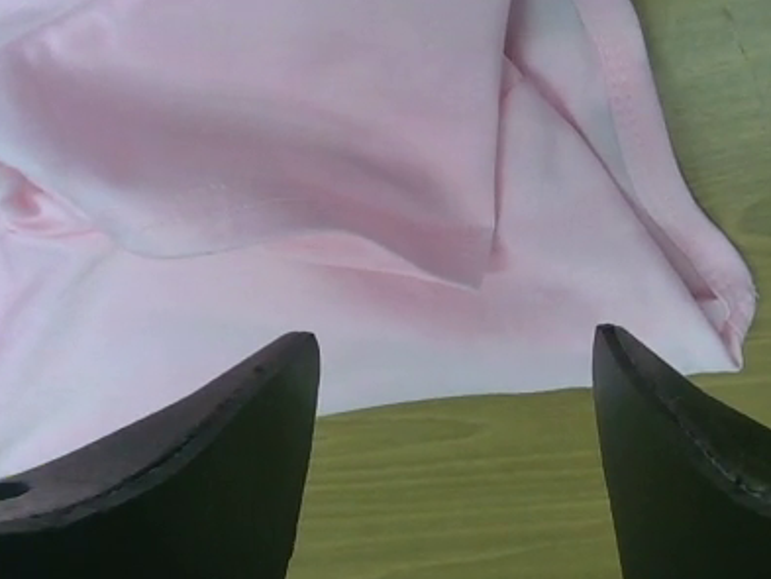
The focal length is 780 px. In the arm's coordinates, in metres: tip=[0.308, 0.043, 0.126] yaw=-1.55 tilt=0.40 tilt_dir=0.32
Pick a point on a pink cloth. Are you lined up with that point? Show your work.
Pink cloth: pixel (234, 57)
Spot straight below the gripper: (503, 157)
Gap right in the image ~ -0.079 m
Gap up in the image ~ 0.030 m
Image right, in the arm's axes = (cos(yaw), sin(yaw)) = (cos(-1.55), sin(-1.55)) = (0.021, -1.000)
Image up, in the arm's axes = (-sin(yaw), cos(yaw)) = (1.000, 0.021)
Move = gap right * image right + gap up * image up = -0.079 * (0.021, -1.000) + 0.030 * (1.000, 0.021) = (0.028, 0.080) m
Target = tip + move = (0.308, 0.043) + (0.028, 0.080) = (0.336, 0.123) m
Length of the move = sqrt(0.028**2 + 0.080**2) = 0.085 m
Lined up (within 0.02 m)? 0.085 >= 0.02, so no
